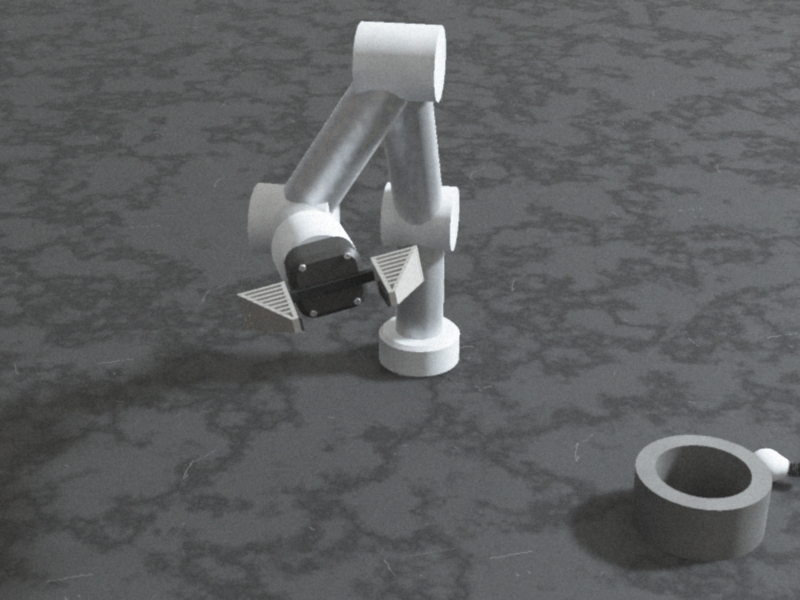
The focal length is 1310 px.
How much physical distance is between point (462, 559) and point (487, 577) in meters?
0.028

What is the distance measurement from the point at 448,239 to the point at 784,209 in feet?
2.077

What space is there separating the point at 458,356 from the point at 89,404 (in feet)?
1.174

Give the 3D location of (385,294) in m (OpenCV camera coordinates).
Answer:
(-0.010, -0.004, 0.916)

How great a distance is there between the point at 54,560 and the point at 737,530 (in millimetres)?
528

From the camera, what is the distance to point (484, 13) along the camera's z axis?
2547 millimetres

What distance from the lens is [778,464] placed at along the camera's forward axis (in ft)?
3.611

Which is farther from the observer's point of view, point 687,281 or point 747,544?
point 687,281

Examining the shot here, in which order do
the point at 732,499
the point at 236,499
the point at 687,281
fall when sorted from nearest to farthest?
1. the point at 732,499
2. the point at 236,499
3. the point at 687,281

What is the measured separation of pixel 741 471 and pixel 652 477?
81mm

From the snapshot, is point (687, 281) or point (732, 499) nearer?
point (732, 499)

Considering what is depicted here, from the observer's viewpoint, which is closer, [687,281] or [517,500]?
[517,500]

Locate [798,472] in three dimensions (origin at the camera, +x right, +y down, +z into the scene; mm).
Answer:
(335, 145, 1103)

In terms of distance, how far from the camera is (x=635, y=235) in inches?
62.43

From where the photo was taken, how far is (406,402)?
1.232m

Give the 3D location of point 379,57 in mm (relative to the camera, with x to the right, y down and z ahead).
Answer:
(-16, -189, 1026)

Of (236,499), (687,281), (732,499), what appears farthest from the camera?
(687,281)

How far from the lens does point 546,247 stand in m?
1.553

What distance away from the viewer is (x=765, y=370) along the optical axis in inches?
50.79

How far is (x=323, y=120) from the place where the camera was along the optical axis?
196.7cm

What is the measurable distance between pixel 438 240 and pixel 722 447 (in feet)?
1.049

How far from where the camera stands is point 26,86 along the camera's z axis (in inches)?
83.17

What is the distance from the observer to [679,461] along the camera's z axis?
1085 mm
